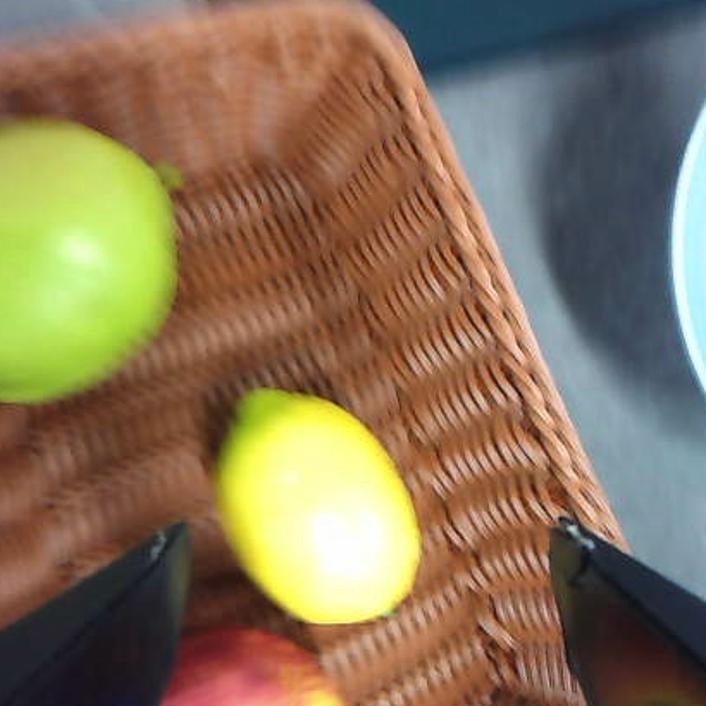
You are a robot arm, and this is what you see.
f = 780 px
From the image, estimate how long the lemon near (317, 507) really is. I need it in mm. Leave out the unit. 83
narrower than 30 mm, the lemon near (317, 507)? no
